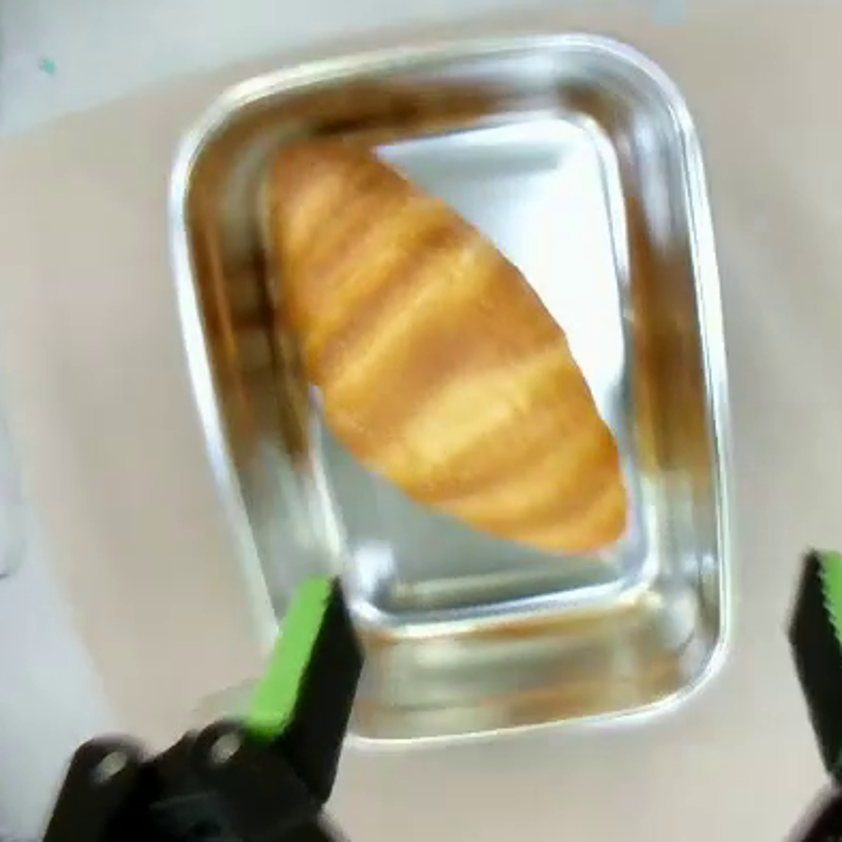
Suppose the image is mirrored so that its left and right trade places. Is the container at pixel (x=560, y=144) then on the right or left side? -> left
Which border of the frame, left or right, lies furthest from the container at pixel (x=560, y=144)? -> left
